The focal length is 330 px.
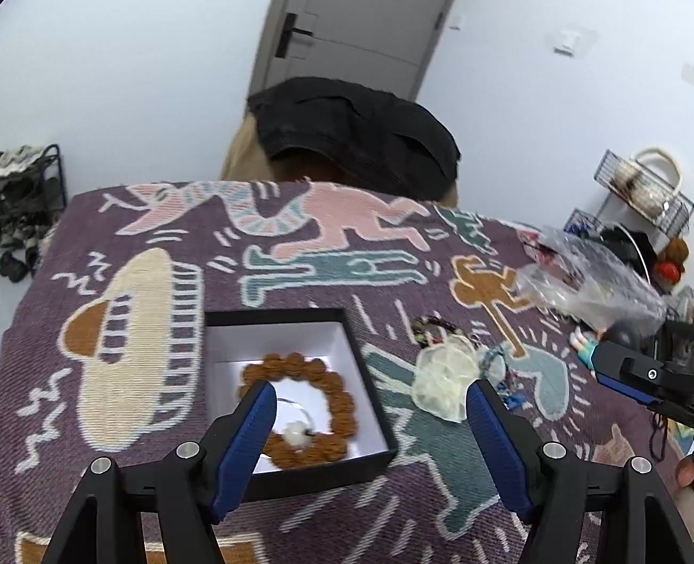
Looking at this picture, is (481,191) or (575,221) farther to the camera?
(481,191)

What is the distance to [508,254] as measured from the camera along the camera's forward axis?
539 millimetres

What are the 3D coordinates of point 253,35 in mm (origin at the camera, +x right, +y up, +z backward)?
(-453, 1141, -1156)

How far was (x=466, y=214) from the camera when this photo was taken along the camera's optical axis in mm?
572

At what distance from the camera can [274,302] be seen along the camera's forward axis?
1.022 ft

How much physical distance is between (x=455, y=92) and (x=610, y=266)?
126.4 centimetres

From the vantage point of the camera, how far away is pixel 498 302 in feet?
1.336

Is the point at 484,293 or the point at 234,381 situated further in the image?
the point at 484,293

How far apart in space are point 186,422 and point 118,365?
78 millimetres

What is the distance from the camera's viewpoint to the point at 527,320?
1.294ft

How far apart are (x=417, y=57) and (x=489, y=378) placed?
5.834ft

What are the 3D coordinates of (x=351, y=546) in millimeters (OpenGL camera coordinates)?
(0, -166, -158)

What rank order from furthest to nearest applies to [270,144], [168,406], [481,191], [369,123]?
[481,191]
[369,123]
[270,144]
[168,406]

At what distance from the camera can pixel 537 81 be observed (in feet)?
2.904

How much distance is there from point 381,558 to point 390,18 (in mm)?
1876

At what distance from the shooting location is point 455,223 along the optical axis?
1.790 ft

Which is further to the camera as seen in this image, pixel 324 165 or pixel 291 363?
pixel 324 165

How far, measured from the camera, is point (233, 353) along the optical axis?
0.233 m

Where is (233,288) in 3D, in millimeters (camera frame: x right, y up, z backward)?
(-112, -6, -311)

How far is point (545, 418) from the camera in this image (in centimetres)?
27.1

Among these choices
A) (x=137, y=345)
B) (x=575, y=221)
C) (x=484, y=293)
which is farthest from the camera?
(x=575, y=221)

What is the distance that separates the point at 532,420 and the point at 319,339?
0.224 meters

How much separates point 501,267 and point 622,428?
31.8 cm
